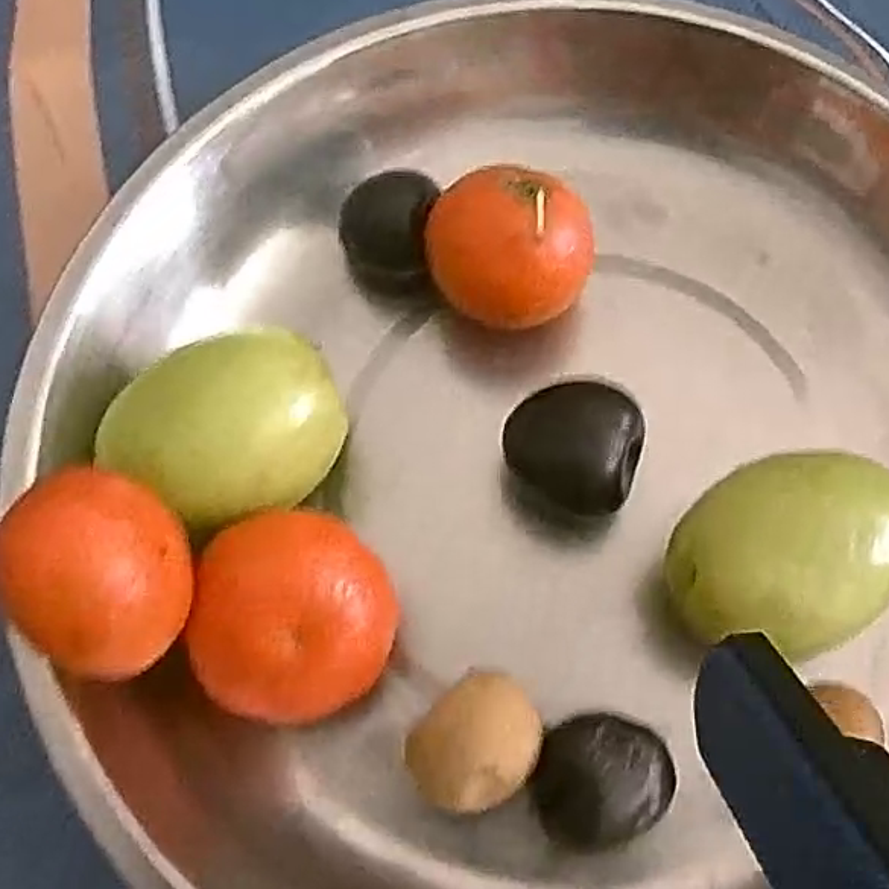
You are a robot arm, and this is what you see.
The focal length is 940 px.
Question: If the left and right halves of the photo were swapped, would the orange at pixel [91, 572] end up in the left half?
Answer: No.

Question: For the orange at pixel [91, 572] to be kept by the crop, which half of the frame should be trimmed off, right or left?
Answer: Right.

